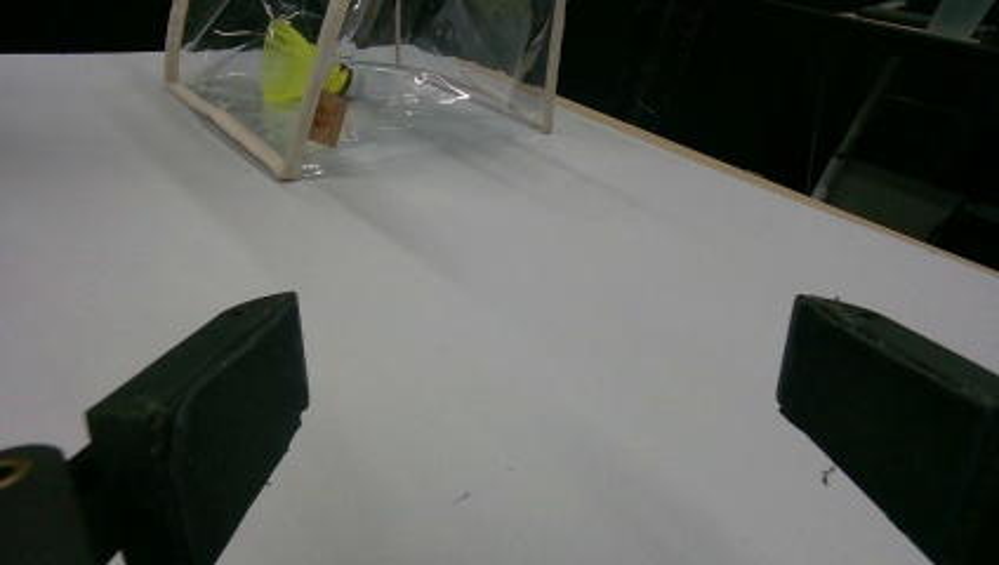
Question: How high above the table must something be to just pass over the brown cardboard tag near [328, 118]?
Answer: 4.7 centimeters

